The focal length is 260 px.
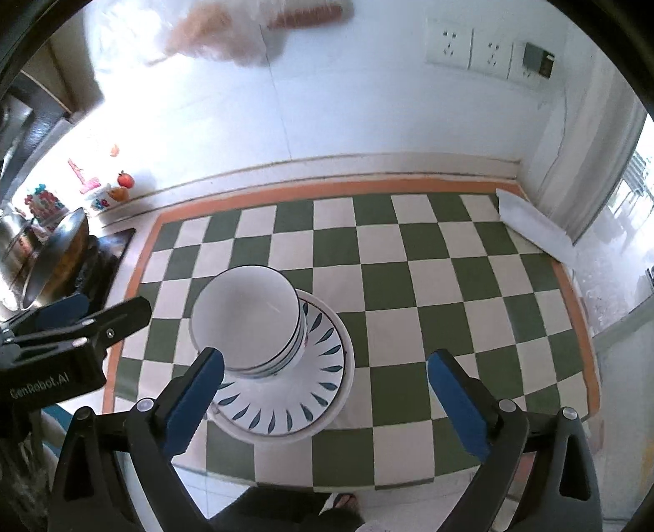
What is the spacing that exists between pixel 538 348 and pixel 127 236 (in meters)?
0.932

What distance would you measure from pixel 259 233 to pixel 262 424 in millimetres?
334

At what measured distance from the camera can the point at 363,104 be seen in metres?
0.411

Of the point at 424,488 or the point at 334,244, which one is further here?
the point at 334,244

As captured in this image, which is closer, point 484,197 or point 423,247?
point 423,247

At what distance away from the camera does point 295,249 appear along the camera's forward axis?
44.3 cm

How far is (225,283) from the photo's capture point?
25.8 centimetres

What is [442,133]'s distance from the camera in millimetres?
451

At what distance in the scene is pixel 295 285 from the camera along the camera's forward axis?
15.86 inches

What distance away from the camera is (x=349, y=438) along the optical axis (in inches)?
10.68

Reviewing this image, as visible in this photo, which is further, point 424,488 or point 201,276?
point 201,276

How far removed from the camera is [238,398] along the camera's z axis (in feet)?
0.934

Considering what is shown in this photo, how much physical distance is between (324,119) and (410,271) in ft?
1.063

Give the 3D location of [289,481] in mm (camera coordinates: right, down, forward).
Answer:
(-48, 274, 242)

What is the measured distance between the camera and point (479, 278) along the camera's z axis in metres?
0.372

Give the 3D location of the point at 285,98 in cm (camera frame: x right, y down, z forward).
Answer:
(-7.5, -30.8, 39.6)

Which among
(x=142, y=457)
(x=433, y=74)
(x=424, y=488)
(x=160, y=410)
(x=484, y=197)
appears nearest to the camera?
(x=142, y=457)

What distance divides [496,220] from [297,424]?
499mm

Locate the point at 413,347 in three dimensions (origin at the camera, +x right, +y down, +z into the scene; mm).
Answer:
(119, 111, 329)

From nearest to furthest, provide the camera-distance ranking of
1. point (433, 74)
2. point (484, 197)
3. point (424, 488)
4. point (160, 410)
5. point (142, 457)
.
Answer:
1. point (142, 457)
2. point (160, 410)
3. point (424, 488)
4. point (433, 74)
5. point (484, 197)

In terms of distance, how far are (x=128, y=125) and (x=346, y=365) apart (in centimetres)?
63.4

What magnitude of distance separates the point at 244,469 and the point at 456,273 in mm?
433

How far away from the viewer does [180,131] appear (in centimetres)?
42.4
